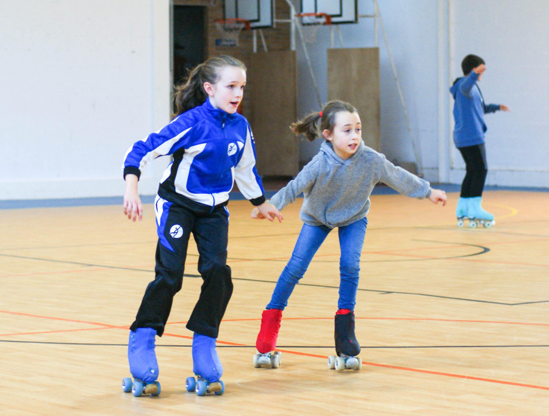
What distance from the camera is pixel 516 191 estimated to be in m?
23.4

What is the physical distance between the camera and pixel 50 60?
22.1 metres

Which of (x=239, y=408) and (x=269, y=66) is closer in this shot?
(x=239, y=408)

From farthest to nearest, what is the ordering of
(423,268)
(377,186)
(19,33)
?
(377,186) → (19,33) → (423,268)

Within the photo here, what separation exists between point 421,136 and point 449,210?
9.10 meters

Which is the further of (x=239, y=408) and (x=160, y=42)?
(x=160, y=42)

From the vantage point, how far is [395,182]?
6208 mm

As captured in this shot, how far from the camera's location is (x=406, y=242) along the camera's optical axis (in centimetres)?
1327

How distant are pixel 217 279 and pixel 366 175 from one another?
0.98 m

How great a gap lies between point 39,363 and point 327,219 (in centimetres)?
119

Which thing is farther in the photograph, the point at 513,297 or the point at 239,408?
the point at 513,297

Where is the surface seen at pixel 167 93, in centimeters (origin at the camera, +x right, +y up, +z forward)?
(-153, 163, 2347)

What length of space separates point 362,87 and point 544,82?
12.3ft

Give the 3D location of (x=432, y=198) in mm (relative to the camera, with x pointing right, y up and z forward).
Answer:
(594, 36, 6191)

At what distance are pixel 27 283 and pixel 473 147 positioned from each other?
6105mm

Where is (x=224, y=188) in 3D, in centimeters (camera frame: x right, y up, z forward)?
(-17, 6, 552)

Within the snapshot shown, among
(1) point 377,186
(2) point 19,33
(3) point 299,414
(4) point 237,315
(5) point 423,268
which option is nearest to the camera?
(3) point 299,414

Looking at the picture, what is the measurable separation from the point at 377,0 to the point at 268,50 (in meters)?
2.95

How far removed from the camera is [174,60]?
3011 cm

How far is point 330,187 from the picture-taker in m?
6.13

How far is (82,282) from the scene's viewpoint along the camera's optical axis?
31.6 feet

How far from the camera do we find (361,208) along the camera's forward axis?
6.18 m

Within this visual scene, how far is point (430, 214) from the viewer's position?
17838mm
